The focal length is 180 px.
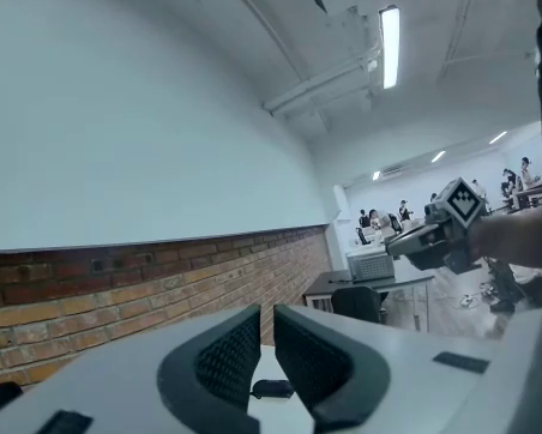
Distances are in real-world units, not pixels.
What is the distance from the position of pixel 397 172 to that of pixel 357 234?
2.629m

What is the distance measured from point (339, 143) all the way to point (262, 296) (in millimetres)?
3063

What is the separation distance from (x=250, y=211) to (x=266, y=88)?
179.7 centimetres

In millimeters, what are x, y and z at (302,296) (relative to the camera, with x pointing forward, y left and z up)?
(1762, -332, -819)

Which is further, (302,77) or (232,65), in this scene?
(302,77)

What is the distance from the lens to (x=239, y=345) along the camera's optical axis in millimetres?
83

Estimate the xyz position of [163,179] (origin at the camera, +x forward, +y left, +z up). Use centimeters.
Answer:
(62.5, 41.2, 14.8)

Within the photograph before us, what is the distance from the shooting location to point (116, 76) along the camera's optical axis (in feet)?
1.569

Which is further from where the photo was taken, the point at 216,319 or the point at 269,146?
the point at 269,146

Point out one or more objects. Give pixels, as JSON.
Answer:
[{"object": "far-off case", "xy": [272, 390]}]

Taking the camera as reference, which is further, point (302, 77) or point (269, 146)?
point (302, 77)

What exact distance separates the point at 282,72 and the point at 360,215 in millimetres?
5024

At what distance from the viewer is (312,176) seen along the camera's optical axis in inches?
114.20

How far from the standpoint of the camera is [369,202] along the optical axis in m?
5.590

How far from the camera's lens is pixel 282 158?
186.4cm

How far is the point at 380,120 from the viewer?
2806mm

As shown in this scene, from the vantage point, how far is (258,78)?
180.9 centimetres

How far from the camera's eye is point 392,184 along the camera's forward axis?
17.437ft
